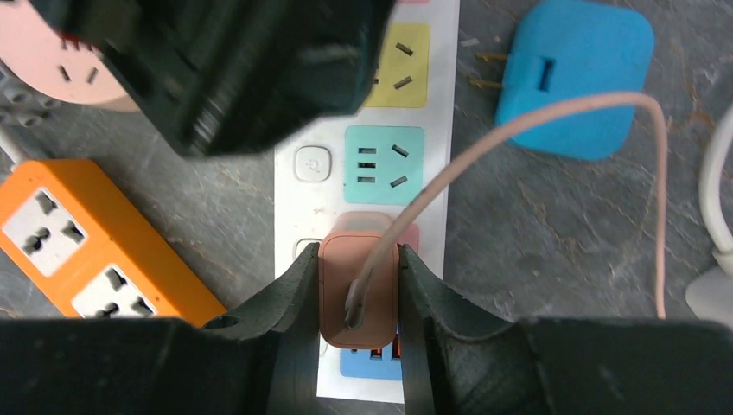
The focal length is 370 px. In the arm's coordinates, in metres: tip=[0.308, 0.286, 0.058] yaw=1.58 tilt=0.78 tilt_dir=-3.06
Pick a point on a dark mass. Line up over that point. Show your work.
Dark mass: at (225, 61)
Where the gripper would land: (360, 250)
Offset right in the picture ≈ -0.014 m
Offset up in the picture ≈ 0.050 m
Picture right, in the arm's axes = (cos(yaw), sin(yaw)) = (cos(1.58), sin(1.58)) = (-0.009, 1.000)
Picture up, in the arm's axes = (-sin(yaw), cos(yaw)) = (-1.000, -0.009)
Move = offset right × picture right + offset up × picture up = -0.014 × (-0.009, 1.000) + 0.050 × (-1.000, -0.009) = (-0.050, -0.014) m
Goal = tip + move = (0.308, 0.286) + (-0.050, -0.014) = (0.258, 0.272) m
Length of the move = √((-0.050)² + (-0.014)²) = 0.052 m
Lined up before the move (within 0.02 m)? 0.052 ≥ 0.02, so no
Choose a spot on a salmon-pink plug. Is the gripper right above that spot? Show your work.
Salmon-pink plug: at (340, 298)
Where the gripper would land: (360, 250)
Offset right in the picture ≈ -0.005 m
Offset up in the picture ≈ -0.011 m
Picture right, in the arm's axes = (cos(yaw), sin(yaw)) = (cos(1.58), sin(1.58)) = (-0.009, 1.000)
Picture up, in the arm's axes = (-sin(yaw), cos(yaw)) = (-1.000, -0.009)
Move = offset right × picture right + offset up × picture up = -0.005 × (-0.009, 1.000) + (-0.011) × (-1.000, -0.009) = (0.011, -0.005) m
Goal = tip + move = (0.308, 0.286) + (0.011, -0.005) = (0.319, 0.281) m
Length of the move = √(0.011² + (-0.005)²) = 0.012 m
Lined up (within 0.02 m)? 0.012 < 0.02, so yes
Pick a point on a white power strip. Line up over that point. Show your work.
White power strip: at (294, 207)
Where the gripper would land: (360, 250)
Offset right in the picture ≈ -0.031 m
Offset up in the picture ≈ 0.014 m
Picture right, in the arm's axes = (cos(yaw), sin(yaw)) = (cos(1.58), sin(1.58)) = (-0.009, 1.000)
Picture up, in the arm's axes = (-sin(yaw), cos(yaw)) = (-1.000, -0.009)
Move = offset right × picture right + offset up × picture up = -0.031 × (-0.009, 1.000) + 0.014 × (-1.000, -0.009) = (-0.014, -0.031) m
Goal = tip + move = (0.308, 0.286) + (-0.014, -0.031) = (0.294, 0.255) m
Length of the move = √((-0.014)² + (-0.031)²) = 0.034 m
Lined up before the move (within 0.02 m)? 0.034 ≥ 0.02, so no
